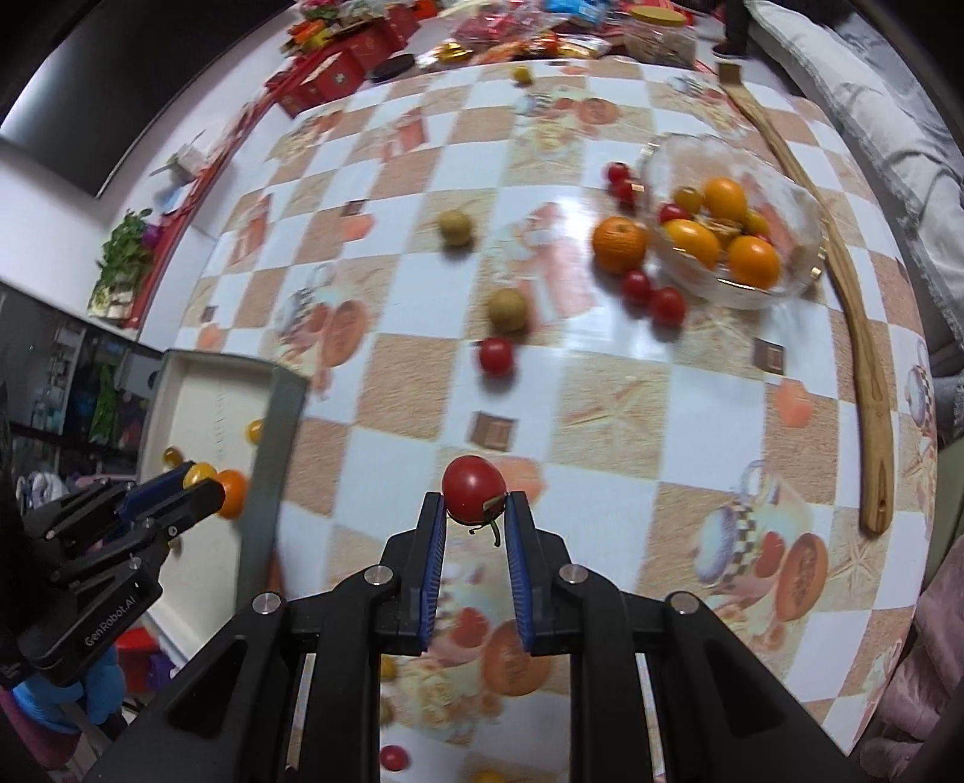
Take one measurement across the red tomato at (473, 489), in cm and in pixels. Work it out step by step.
Physical span ≈ 2.3 cm
Endpoints: (468, 526), (479, 456)
Span in pixels = √((479 − 468)² + (526 − 456)²) = 71 px
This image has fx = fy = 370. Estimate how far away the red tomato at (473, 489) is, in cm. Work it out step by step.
Depth = focal length × physical span ÷ span in pixels = 370 × 2.3 ÷ 71 = 12.0 cm
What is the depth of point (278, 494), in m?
0.245
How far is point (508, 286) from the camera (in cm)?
22.9
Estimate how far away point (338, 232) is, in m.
0.293
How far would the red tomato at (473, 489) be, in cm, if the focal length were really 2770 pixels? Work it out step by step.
Depth = focal length × physical span ÷ span in pixels = 2770 × 2.3 ÷ 71 = 89.7 cm
